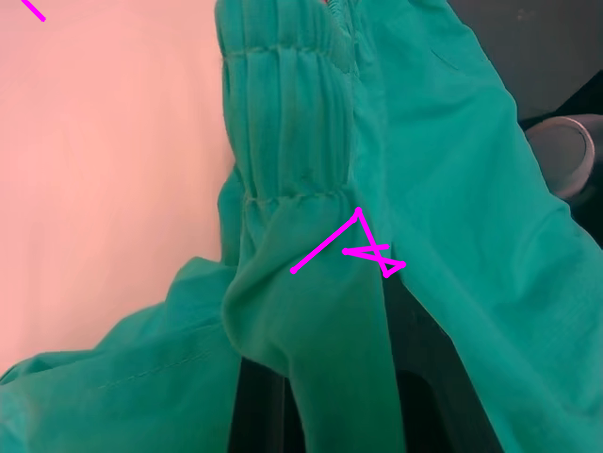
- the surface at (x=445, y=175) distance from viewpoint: 14.3 centimeters
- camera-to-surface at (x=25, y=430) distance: 13.4 centimeters
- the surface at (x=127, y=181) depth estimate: 21.4 centimeters
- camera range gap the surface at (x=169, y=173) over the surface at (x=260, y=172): 15.0 centimeters
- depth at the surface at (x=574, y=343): 11.5 centimeters
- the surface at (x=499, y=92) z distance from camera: 17.4 centimeters
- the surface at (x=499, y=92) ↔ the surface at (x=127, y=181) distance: 20.3 centimeters
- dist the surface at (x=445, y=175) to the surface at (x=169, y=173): 15.2 centimeters
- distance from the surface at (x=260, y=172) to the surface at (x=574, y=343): 11.5 centimeters
